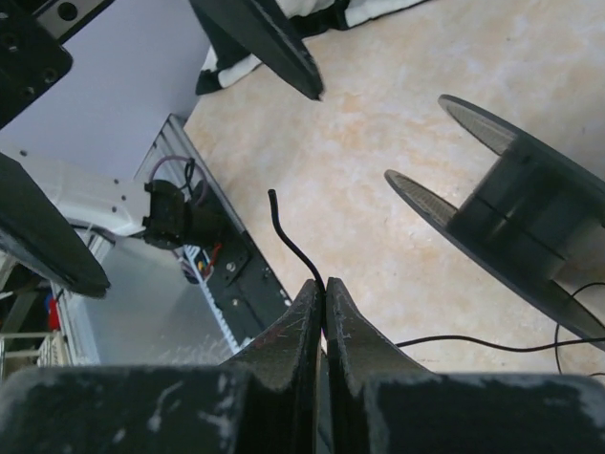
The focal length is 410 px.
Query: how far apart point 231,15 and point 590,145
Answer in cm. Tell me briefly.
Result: Point 590,145 lies at a distance from point 231,15 of about 35.7 cm.
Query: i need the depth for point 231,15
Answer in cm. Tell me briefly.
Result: Seen from the camera, point 231,15 lies at a depth of 11.8 cm.
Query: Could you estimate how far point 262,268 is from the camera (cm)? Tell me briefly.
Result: Along the camera's viewing axis, point 262,268 is 60.0 cm out.
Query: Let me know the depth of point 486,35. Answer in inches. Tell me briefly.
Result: The camera sees point 486,35 at a depth of 16.8 in.
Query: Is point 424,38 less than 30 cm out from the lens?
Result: No.
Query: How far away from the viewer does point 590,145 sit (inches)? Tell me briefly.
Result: The estimated depth of point 590,145 from the camera is 13.6 in.
